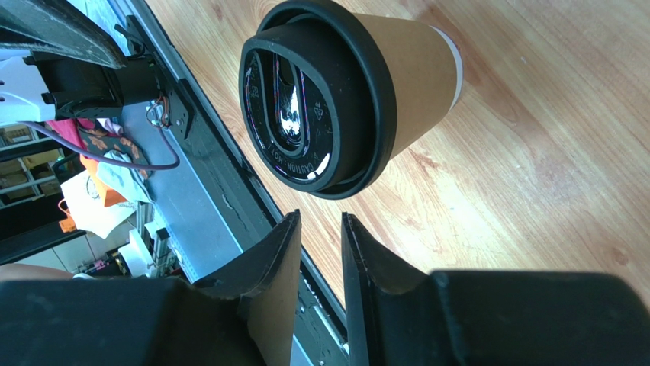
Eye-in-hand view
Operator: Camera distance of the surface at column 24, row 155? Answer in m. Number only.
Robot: 3.808
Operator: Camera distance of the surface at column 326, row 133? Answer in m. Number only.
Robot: 0.125
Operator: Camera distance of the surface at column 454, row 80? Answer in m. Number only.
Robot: 0.173
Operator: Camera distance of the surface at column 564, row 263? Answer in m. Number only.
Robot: 0.182
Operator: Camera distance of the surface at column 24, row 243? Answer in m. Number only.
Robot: 3.605
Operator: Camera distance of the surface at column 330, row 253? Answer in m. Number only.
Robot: 0.347
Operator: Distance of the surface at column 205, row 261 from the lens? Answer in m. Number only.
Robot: 0.693
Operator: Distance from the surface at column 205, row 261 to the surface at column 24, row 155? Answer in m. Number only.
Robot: 4.505
